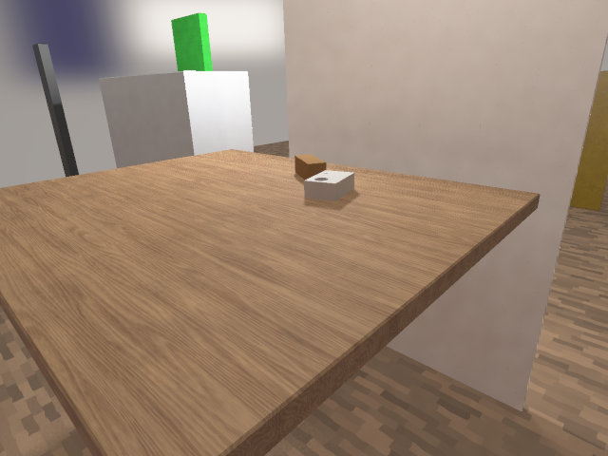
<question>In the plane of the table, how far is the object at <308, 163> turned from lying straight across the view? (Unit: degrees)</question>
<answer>74</answer>
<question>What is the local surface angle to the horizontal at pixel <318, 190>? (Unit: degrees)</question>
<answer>90</answer>
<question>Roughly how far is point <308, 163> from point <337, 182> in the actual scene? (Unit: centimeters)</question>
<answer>14.2</answer>
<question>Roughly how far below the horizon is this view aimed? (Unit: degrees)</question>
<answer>21</answer>
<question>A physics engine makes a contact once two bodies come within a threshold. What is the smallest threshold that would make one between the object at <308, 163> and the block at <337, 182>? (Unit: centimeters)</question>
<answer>3.4</answer>
